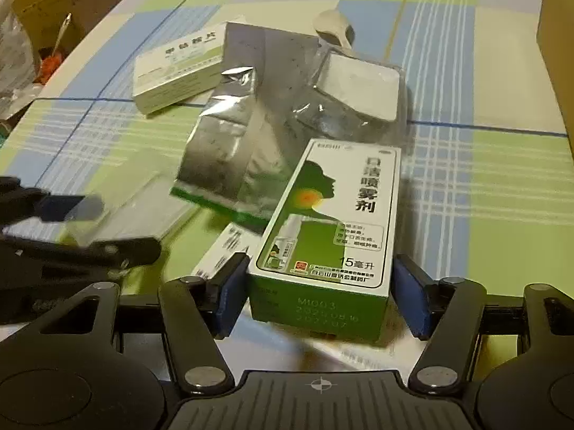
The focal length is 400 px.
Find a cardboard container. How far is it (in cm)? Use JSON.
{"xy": [320, 273], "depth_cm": 13.2}
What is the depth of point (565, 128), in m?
0.252
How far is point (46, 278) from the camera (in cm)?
13.9
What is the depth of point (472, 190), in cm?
23.6
